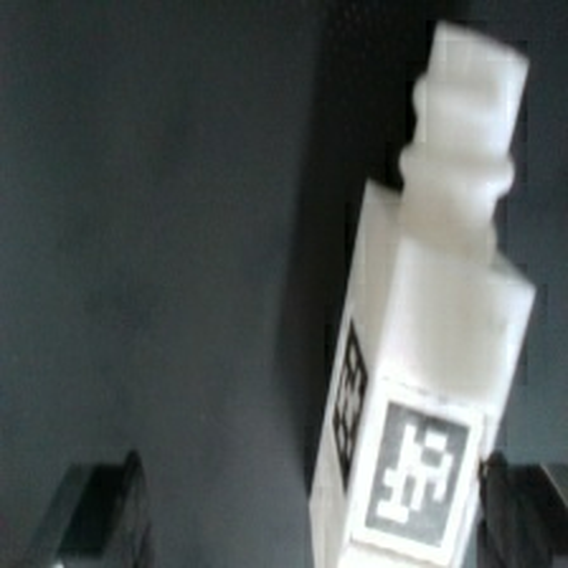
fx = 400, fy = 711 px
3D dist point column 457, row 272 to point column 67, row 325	0.103 m
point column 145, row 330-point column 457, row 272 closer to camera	point column 457, row 272
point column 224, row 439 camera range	0.123 m
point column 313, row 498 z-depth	0.126 m
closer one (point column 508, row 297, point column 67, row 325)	point column 508, row 297
